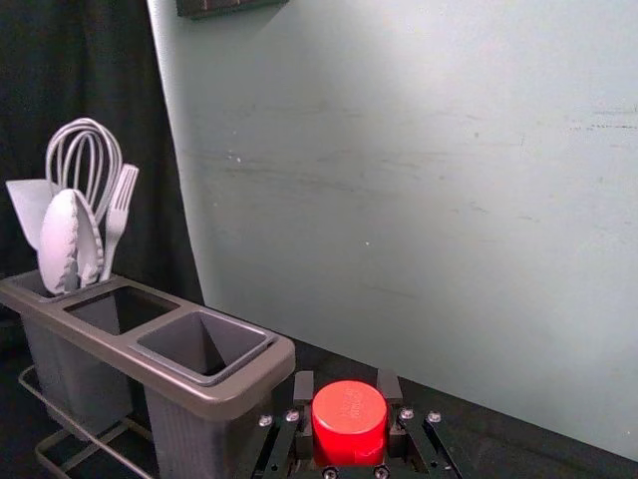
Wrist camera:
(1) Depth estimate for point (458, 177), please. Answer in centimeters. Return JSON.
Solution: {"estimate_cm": 63.3}
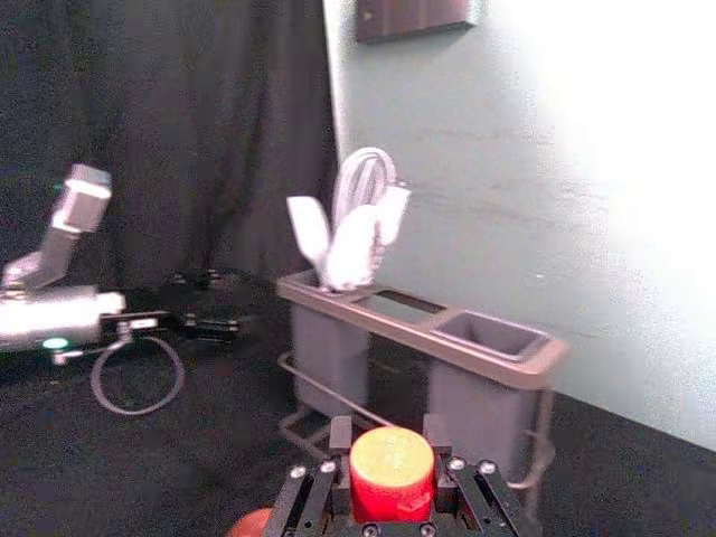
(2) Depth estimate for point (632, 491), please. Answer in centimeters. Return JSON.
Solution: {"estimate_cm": 37.2}
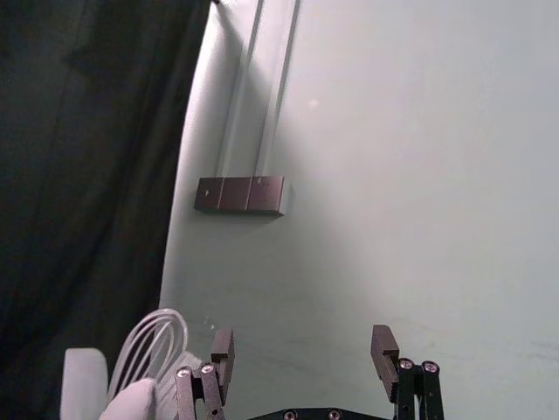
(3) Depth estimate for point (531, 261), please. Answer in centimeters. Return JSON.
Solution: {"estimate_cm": 58.6}
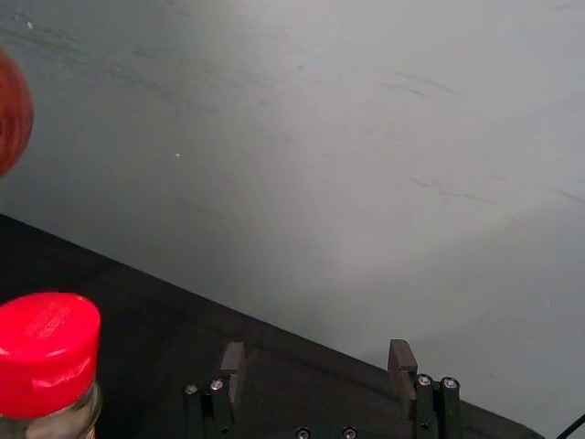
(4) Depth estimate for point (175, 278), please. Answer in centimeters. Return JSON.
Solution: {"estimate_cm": 77.0}
